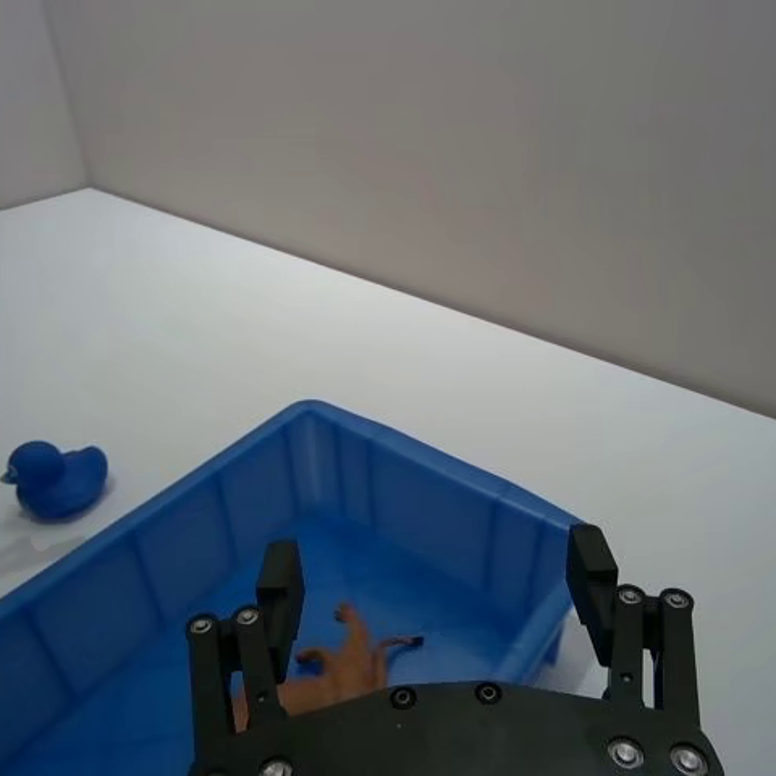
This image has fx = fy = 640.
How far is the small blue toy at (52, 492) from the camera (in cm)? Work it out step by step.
Real size: about 4.3 cm
Edge pixels: (50, 522), (57, 448)
Size in the image = sqrt((57 - 50)^2 + (522 - 448)^2) = 74 px
Depth = focal length * real size / size in the image = 640 * 4.3 / 74 = 37.2 cm
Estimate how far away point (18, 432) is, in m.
0.433
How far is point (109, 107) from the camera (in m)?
0.774
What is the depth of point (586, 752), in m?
0.101
